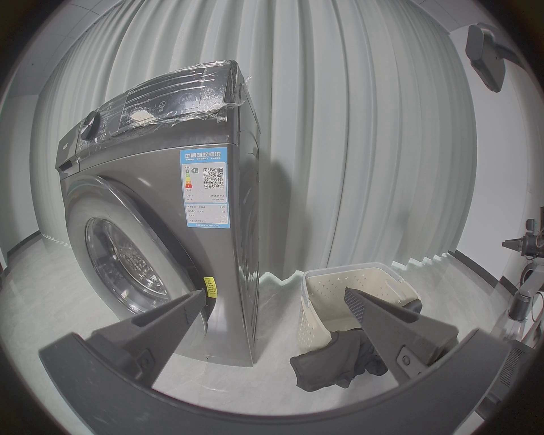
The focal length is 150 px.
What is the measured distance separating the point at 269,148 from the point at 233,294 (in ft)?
2.196

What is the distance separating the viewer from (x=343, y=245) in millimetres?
859

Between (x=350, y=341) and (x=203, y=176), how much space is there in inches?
17.27

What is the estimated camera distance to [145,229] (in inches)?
6.36

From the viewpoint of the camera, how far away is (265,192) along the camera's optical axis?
75.7 centimetres

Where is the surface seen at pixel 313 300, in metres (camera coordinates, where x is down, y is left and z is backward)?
(0.333, -0.169, -0.532)

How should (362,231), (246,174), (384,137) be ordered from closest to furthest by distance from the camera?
1. (246,174)
2. (384,137)
3. (362,231)

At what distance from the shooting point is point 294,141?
62.5cm

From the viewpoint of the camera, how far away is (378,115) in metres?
0.633

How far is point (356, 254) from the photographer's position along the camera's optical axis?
0.924m

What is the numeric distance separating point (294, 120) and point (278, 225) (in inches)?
20.85

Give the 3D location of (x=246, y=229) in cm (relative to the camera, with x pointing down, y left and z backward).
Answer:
(2.4, 5.0, -28.5)

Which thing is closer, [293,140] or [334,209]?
[293,140]

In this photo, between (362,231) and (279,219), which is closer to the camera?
(279,219)

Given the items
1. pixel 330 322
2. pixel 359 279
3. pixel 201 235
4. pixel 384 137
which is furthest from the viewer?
pixel 384 137

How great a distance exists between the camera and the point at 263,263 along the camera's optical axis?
0.889 metres

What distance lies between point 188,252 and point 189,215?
67 millimetres

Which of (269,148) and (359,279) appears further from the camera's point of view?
(269,148)

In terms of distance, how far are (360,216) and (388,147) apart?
1.465 ft

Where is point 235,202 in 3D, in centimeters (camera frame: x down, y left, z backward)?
(-2.1, 5.0, -20.2)

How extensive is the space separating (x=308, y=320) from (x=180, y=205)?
429 mm

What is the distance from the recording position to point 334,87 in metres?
0.553

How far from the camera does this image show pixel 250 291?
361 mm
